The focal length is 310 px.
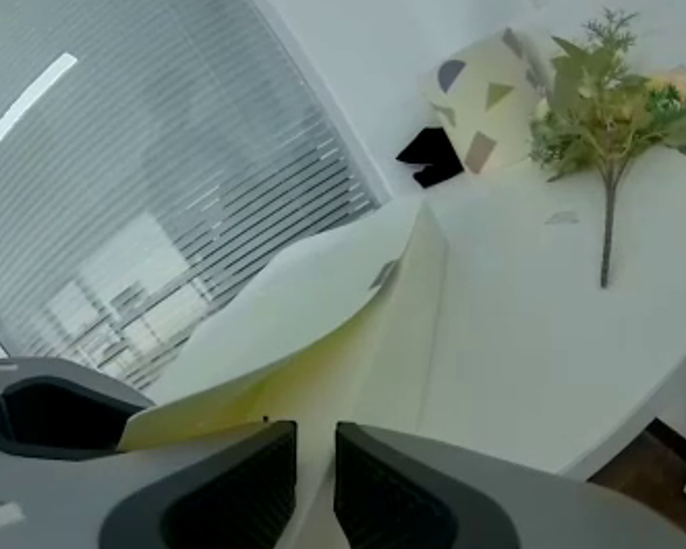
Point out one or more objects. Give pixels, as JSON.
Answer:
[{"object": "cover", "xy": [299, 303]}]

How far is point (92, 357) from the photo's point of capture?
68.0cm

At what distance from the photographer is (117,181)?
0.586m

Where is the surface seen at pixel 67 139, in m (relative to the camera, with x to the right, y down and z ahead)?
(-0.629, -0.314, 0.533)

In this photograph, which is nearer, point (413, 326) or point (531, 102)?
point (413, 326)

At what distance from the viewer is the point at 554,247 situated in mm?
228

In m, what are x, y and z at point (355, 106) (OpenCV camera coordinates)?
(0.029, -0.349, 0.604)

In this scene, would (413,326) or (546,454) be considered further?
(413,326)

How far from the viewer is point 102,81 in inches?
20.35

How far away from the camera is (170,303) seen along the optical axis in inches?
26.92

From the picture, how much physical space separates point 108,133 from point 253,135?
335 millimetres

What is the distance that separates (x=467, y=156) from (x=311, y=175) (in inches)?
12.89

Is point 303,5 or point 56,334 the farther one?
point 56,334

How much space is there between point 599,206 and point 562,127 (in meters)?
0.111

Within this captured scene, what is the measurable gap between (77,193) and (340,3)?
0.725 m

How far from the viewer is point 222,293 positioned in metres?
0.701

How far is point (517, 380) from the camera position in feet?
0.506

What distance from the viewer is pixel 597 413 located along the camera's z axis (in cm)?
11.2
